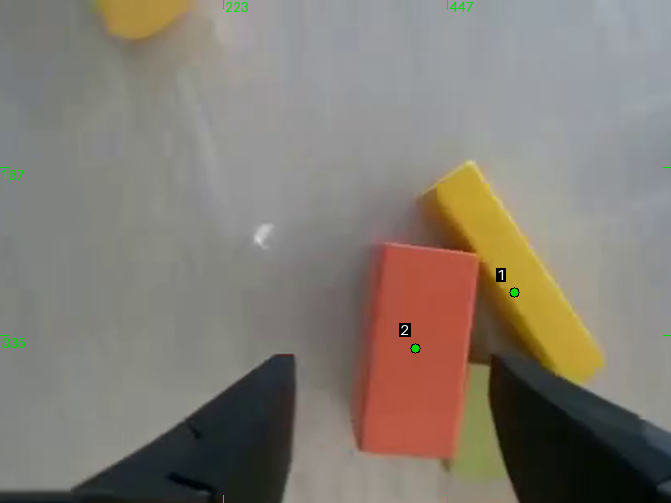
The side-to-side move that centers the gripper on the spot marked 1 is 3.7 centimeters right.
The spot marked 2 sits 4.6 centimeters from the gripper's fingertips.
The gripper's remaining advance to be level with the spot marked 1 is 5.4 centimeters.
